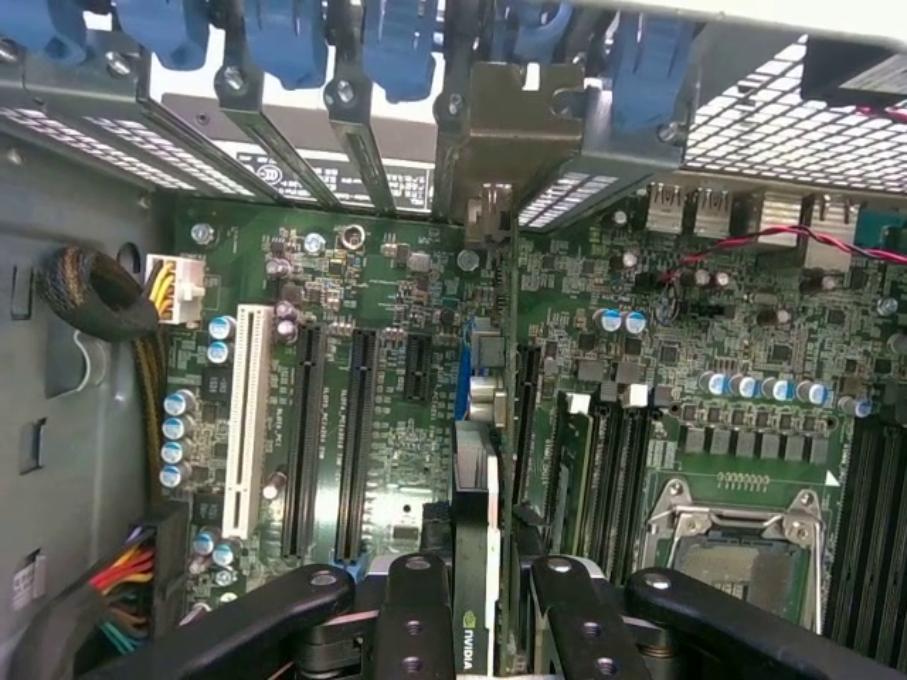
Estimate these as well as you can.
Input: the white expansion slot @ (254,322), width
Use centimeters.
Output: ~1.2 centimetres.
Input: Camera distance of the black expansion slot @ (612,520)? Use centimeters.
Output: ~22.2 centimetres.
